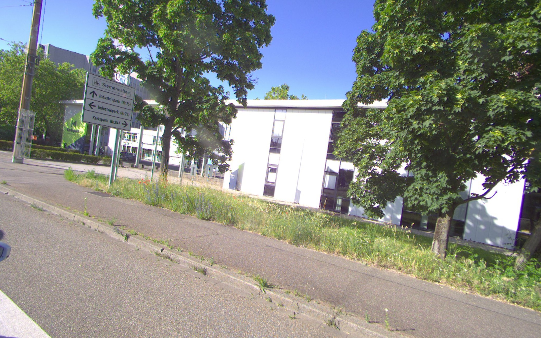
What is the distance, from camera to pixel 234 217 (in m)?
7.85

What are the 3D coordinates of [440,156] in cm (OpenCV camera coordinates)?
(364, -41, 600)

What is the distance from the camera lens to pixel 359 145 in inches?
347

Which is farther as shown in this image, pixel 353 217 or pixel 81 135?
pixel 81 135

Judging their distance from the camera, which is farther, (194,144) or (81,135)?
(81,135)

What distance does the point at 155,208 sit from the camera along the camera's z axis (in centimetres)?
863

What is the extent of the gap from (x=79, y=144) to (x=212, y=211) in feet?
156

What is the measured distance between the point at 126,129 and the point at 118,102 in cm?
107

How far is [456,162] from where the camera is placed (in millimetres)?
6405

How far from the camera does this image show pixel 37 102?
153 ft

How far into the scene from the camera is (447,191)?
24.8 feet

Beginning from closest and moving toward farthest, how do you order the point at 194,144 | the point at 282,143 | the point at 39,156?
the point at 194,144 < the point at 282,143 < the point at 39,156

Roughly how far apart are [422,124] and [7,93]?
185ft

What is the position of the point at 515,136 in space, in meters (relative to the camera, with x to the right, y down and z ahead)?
(3.96, -0.62, 4.53)

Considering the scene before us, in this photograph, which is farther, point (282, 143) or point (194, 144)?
point (282, 143)

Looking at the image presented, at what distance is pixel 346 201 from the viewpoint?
76.0 feet

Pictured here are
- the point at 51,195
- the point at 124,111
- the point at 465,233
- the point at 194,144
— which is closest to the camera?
the point at 51,195

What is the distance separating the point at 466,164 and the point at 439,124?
4.04 feet

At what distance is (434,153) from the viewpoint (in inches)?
237

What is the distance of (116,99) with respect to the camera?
11.2 metres

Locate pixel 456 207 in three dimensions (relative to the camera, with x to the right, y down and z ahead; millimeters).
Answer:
(5276, 859, 7964)

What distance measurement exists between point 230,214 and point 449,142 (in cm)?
594

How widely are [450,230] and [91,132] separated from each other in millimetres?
56149
